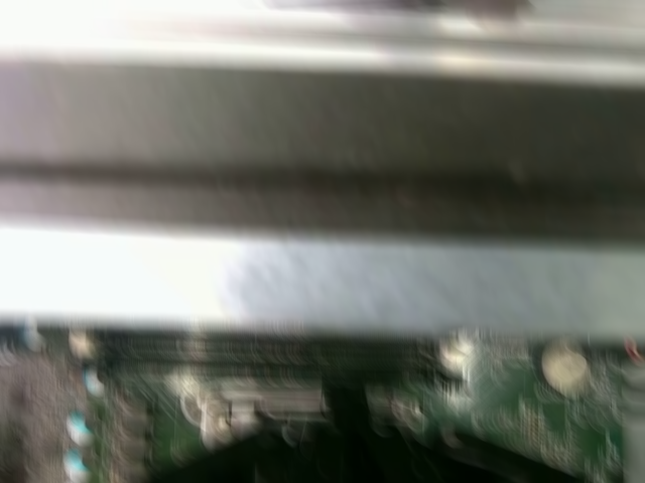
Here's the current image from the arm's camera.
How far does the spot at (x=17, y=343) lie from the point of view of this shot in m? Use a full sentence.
The spot at (x=17, y=343) has a depth from the camera of 0.171 meters.
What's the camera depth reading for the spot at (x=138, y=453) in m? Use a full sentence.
Looking through the camera, the spot at (x=138, y=453) is about 0.167 meters away.
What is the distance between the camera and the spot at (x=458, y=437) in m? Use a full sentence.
As far as I can tell, the spot at (x=458, y=437) is 0.107 meters from the camera.
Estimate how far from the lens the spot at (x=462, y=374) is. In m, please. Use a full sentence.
The distance from the camera to the spot at (x=462, y=374) is 0.158 meters.
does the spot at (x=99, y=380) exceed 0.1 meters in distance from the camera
Yes
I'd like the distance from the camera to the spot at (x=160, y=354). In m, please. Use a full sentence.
Measured from the camera, the spot at (x=160, y=354) is 0.172 meters away.
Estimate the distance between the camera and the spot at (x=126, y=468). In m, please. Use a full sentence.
The spot at (x=126, y=468) has a depth from the camera of 0.162 meters.
